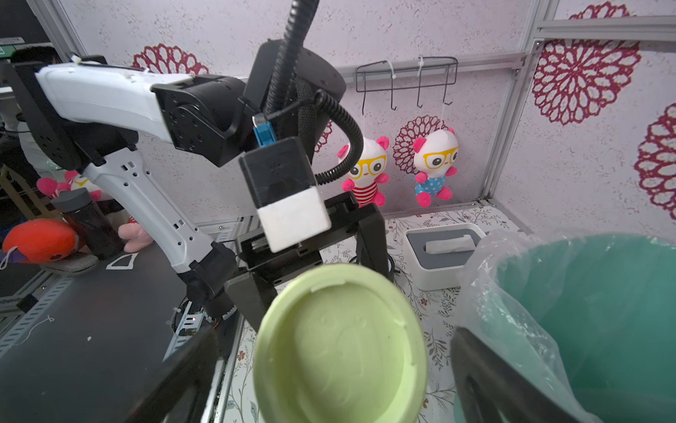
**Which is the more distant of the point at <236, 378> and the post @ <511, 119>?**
I'd go with the post @ <511, 119>.

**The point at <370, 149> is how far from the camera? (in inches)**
The point at <370, 149> sits about 23.2 in away.

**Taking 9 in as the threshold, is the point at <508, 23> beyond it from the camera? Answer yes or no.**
Yes

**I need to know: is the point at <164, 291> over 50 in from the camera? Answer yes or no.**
No

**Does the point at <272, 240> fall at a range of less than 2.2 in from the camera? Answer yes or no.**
No

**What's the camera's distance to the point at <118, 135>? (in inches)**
The point at <118, 135> sits about 13.3 in away.

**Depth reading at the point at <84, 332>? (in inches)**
It's roughly 19.4 in from the lens.

